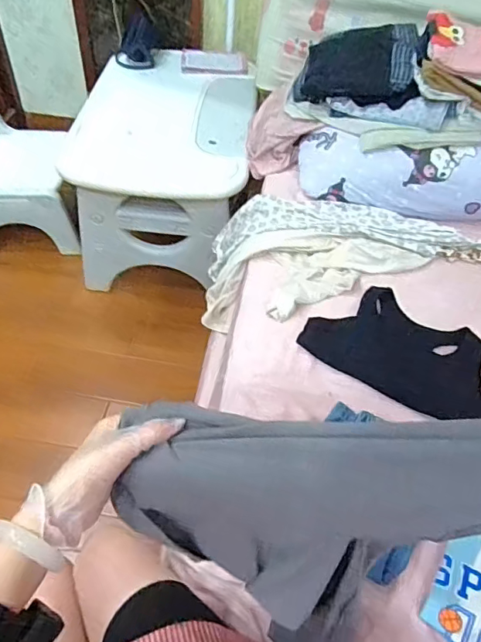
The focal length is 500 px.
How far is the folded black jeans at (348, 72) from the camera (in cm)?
113.7
